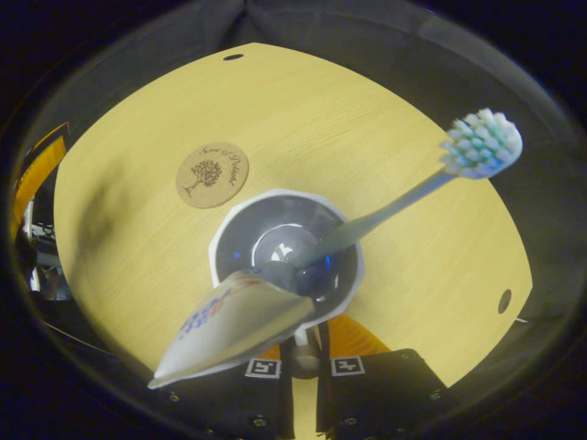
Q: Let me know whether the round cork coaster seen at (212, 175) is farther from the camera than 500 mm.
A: no
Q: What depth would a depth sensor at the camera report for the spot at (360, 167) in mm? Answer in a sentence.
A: The camera is 227 mm from the spot at (360, 167).
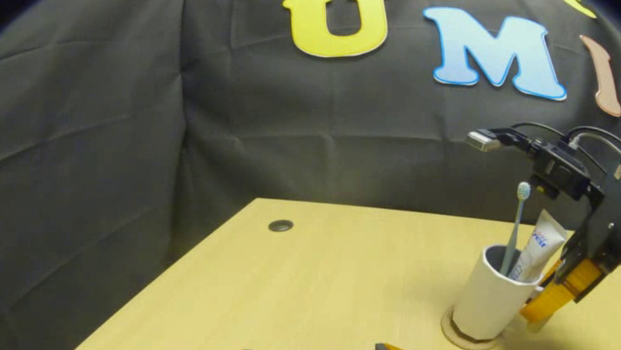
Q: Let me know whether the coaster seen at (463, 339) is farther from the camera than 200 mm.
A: yes
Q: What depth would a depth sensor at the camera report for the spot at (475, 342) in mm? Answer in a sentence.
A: The camera is 227 mm from the spot at (475, 342).
